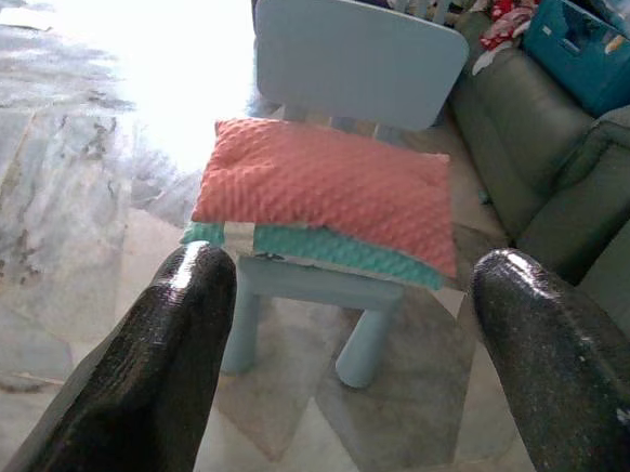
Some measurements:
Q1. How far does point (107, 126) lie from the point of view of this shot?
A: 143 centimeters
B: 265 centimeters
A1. A

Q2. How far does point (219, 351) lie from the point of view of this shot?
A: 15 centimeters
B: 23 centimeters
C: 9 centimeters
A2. C

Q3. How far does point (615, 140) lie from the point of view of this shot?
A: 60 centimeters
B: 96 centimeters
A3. B

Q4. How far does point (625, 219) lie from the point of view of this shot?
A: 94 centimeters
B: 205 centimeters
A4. A

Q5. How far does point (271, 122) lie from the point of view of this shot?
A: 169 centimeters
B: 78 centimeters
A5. B

